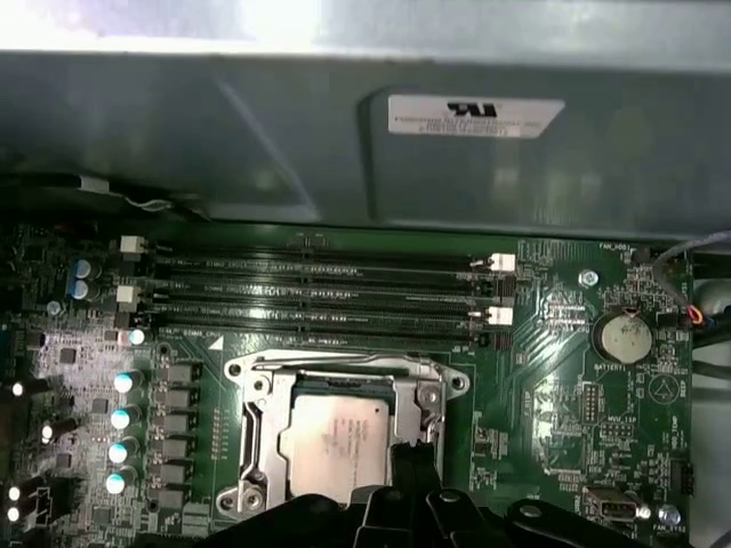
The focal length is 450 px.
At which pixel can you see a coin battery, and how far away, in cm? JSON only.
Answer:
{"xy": [625, 335], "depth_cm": 18.1}

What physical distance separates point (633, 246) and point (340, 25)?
0.555 feet

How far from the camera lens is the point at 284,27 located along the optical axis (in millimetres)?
68

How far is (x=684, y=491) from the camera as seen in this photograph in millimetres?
180

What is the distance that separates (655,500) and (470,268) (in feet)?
0.398

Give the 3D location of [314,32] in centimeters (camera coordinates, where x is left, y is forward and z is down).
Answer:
(0.7, 6.8, -3.8)

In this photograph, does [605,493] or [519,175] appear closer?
[519,175]

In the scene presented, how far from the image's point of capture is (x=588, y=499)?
7.16 inches

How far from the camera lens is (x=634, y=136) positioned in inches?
3.46

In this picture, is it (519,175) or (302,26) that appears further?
(519,175)

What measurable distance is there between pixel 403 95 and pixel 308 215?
11.3 cm

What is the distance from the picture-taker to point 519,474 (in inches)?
7.32

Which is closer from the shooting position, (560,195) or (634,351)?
(560,195)

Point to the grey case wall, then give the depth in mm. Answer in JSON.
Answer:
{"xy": [343, 150], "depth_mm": 107}

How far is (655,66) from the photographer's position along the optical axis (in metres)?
0.065

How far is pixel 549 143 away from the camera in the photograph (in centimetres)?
9.4

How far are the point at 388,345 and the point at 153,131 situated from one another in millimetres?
120

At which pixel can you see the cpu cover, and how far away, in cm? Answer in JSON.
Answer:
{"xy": [260, 425], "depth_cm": 18.7}

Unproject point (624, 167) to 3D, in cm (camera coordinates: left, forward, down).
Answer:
(-6.1, 10.5, -2.7)

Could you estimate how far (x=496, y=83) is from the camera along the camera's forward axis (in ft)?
0.237
